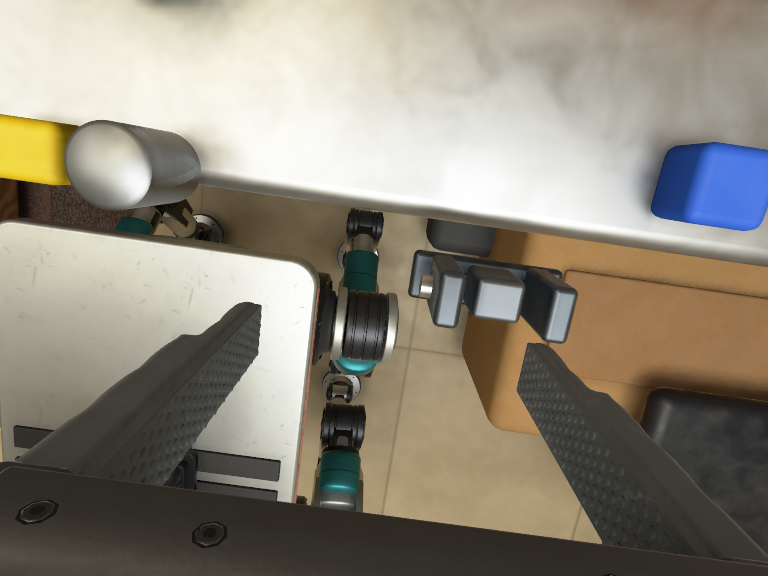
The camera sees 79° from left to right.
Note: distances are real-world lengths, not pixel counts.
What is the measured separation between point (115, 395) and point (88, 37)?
307mm

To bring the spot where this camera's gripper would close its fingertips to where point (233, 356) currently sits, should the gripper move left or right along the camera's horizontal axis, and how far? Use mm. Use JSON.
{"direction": "left", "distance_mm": 58}

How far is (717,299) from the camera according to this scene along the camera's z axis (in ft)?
2.450

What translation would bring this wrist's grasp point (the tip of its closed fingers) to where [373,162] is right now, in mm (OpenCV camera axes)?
(-11, -116, 122)

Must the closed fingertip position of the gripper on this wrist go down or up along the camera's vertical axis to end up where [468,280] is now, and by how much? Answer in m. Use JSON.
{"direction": "up", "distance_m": 0.032}

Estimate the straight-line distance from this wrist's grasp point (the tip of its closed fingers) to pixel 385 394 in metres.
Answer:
1.050

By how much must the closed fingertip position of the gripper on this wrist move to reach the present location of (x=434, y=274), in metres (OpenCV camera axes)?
(0.030, -0.036, 0.100)

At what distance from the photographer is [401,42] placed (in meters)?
0.310

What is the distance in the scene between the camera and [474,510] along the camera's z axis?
4.287 feet

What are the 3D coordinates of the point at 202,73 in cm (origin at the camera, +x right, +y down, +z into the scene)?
(-12.4, -14.6, 31.6)

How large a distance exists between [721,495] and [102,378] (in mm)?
920

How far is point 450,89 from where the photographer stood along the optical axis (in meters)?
0.316

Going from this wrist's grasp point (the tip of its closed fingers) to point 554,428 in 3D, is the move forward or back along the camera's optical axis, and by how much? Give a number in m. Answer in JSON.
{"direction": "back", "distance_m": 0.044}

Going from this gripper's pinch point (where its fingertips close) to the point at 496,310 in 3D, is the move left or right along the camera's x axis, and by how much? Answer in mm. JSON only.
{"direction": "right", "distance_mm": 69}

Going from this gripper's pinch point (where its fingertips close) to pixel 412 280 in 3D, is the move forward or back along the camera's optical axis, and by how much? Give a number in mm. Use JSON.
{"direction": "forward", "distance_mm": 133}

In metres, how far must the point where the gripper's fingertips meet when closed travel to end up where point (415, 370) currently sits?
1.021

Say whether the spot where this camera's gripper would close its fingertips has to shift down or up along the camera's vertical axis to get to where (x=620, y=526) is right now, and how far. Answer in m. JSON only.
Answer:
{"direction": "down", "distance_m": 0.034}

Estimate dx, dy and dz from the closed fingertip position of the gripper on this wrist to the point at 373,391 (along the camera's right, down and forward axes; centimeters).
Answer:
(-3.1, 24.6, 101.7)

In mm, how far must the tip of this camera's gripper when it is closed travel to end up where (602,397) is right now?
87

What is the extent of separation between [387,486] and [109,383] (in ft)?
3.077
